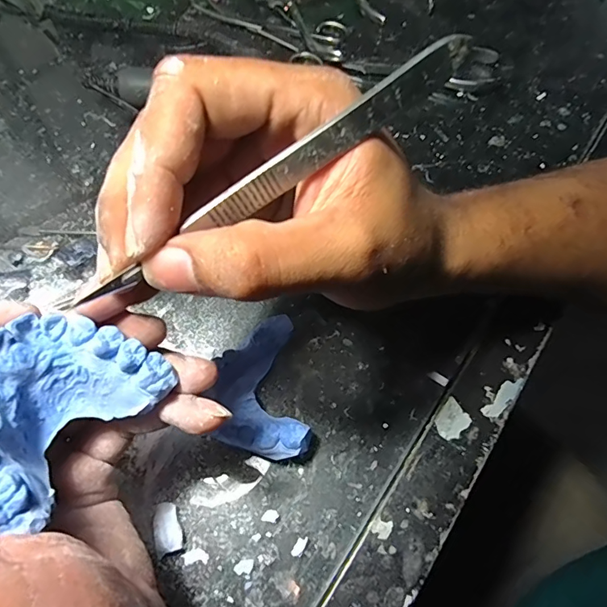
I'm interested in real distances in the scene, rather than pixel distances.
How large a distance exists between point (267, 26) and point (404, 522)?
40.0 centimetres

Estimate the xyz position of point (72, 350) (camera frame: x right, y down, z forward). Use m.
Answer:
(-0.072, 0.015, 0.136)

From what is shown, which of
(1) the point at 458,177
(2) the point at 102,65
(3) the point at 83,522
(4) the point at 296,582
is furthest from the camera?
(2) the point at 102,65

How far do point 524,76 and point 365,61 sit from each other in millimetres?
133

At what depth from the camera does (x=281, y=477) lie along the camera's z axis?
21.8 centimetres

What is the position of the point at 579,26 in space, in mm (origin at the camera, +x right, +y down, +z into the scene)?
(250, -250, 398)

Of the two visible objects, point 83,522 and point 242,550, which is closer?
point 83,522

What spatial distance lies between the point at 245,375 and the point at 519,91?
319 mm

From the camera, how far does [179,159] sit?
11.8cm

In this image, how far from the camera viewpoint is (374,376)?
244mm

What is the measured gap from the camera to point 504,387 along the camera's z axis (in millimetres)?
242

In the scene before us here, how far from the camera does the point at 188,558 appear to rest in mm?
199

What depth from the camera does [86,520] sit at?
146 millimetres

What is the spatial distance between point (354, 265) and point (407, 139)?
0.240 meters

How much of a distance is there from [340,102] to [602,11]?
0.443 meters

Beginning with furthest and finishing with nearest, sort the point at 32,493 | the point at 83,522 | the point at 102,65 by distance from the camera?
the point at 102,65 → the point at 83,522 → the point at 32,493

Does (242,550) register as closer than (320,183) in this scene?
No

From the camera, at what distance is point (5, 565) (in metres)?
0.096

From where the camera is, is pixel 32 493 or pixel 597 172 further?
pixel 597 172

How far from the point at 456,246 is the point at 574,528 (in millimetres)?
365

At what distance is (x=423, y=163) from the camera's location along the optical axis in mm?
317

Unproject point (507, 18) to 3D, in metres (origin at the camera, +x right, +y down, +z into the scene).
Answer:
(0.186, -0.260, 0.401)

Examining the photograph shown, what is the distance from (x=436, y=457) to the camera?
0.225 metres
